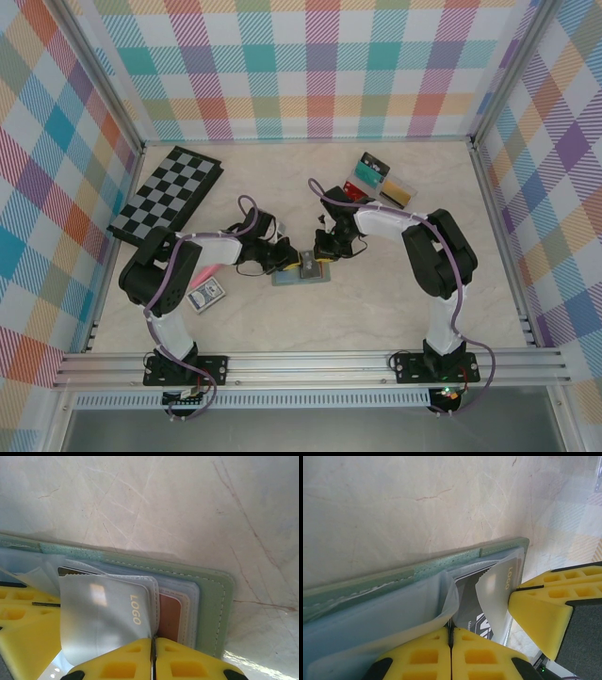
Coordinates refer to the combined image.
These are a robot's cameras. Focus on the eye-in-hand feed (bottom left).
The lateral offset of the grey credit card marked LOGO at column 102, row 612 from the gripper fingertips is 2.4 cm left.
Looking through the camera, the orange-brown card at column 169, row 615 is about 8.8 cm away.
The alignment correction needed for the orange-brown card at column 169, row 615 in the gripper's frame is 0.7 cm right and 1.7 cm up.
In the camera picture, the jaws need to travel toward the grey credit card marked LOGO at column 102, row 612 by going up.
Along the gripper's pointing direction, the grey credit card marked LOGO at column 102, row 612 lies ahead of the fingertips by 1.1 cm.
